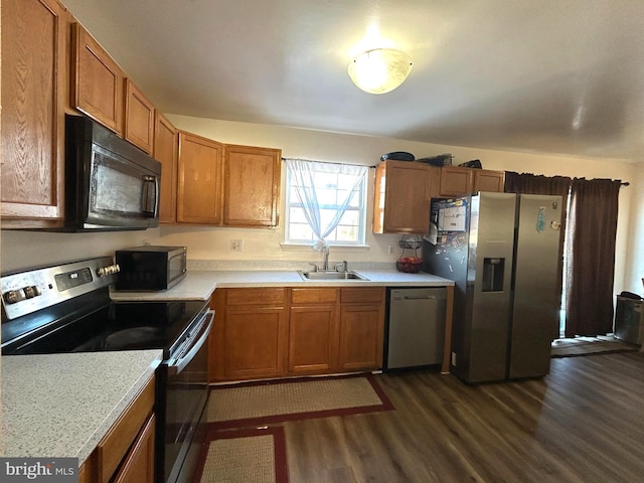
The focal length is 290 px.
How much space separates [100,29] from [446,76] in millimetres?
2093

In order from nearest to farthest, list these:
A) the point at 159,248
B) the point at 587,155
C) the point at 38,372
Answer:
the point at 38,372, the point at 159,248, the point at 587,155

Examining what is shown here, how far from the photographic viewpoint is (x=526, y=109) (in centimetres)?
239

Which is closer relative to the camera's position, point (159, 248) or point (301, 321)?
point (159, 248)

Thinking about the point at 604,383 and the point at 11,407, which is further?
the point at 604,383

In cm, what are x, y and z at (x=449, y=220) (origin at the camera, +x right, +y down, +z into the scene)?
(126, -20, 287)

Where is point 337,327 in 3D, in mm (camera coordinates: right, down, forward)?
(140, 772, 2600)

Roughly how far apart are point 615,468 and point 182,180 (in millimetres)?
3478

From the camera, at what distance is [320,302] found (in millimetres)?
2547

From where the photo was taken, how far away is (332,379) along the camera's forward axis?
8.55 feet

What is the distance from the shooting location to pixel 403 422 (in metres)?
2.08

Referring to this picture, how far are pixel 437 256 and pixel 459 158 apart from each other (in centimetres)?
132

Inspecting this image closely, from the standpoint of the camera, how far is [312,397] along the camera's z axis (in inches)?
91.6

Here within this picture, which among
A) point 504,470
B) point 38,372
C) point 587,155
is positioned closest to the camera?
point 38,372

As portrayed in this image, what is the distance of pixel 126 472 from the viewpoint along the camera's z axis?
0.88 metres

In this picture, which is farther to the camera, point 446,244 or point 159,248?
point 446,244

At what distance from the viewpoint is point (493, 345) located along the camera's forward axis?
2.62 meters

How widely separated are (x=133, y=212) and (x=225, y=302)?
42.5 inches

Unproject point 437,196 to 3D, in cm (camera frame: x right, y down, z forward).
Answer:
(123, -48, 308)

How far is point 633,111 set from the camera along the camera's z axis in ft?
7.79

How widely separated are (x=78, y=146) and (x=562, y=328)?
5161mm

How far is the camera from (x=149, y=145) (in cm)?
185

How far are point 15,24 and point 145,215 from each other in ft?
3.14
